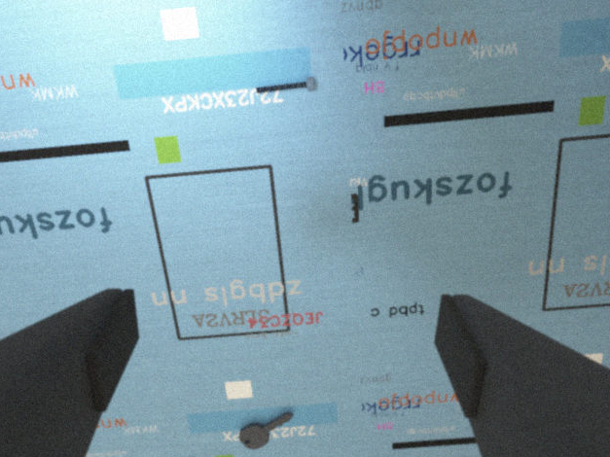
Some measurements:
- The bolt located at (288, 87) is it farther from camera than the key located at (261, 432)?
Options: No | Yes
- No
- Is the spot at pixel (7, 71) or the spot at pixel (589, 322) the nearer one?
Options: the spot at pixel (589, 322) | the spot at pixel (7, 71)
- the spot at pixel (7, 71)
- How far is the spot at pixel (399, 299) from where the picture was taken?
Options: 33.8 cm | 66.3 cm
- 33.8 cm
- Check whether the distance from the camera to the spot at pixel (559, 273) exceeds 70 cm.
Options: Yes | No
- No
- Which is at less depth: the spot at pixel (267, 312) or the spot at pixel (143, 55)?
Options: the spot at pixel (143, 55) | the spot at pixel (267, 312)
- the spot at pixel (143, 55)
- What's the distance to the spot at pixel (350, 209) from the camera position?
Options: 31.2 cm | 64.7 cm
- 31.2 cm
